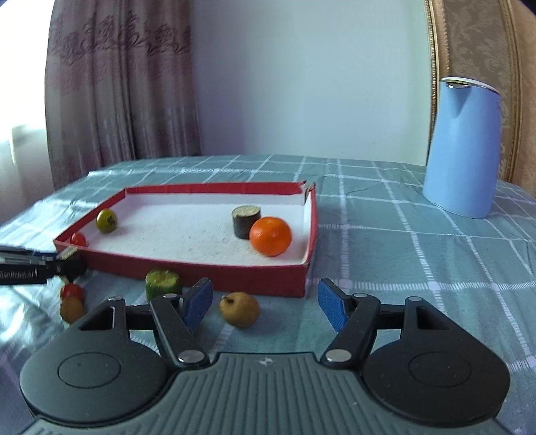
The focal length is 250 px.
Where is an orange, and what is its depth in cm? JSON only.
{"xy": [270, 236], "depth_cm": 24.4}
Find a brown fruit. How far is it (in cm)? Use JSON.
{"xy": [239, 309], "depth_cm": 17.1}
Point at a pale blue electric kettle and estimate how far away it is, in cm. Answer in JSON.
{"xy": [462, 168], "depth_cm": 30.2}
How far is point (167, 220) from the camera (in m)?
0.338
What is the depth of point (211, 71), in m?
1.163
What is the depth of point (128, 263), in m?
0.215
